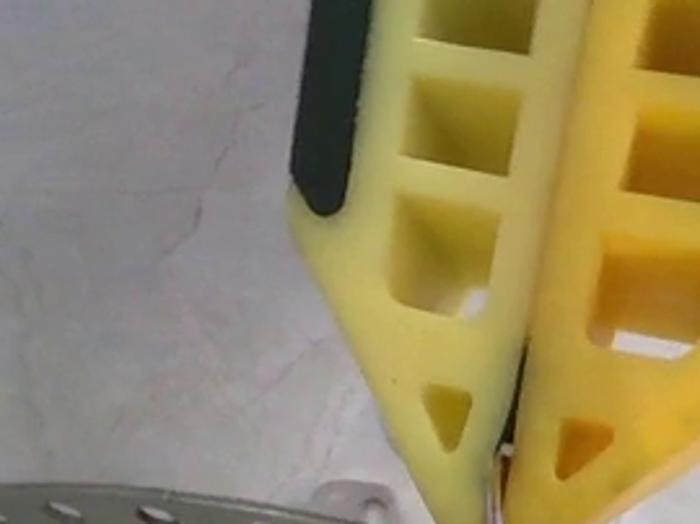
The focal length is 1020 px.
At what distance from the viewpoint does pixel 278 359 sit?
0.274m

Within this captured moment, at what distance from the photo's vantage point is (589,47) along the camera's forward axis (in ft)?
0.279

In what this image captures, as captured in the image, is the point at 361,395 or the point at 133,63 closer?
the point at 361,395

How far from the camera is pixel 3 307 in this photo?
27.6cm

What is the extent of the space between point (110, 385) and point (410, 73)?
190 mm

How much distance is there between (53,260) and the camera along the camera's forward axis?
28.8cm

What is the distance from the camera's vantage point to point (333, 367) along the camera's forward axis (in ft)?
0.898

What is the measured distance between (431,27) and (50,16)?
0.290m

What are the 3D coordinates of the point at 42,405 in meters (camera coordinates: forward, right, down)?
(0.258, -0.074, 0.035)

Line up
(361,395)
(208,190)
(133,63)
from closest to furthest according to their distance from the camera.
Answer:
(361,395) < (208,190) < (133,63)

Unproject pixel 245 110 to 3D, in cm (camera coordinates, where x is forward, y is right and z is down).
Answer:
(33.6, -3.3, -4.9)

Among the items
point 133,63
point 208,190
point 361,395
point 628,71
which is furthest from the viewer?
point 133,63

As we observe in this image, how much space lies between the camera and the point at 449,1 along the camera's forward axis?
0.307 ft

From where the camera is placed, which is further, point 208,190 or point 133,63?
point 133,63

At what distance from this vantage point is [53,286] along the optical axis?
282mm

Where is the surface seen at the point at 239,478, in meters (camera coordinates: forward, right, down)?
(0.250, -0.026, 0.052)

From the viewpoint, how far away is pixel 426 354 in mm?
92

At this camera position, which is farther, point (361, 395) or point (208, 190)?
point (208, 190)

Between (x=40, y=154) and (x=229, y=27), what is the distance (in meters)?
0.087

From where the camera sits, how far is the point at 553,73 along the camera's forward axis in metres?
0.086

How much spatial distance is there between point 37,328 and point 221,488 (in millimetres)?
67
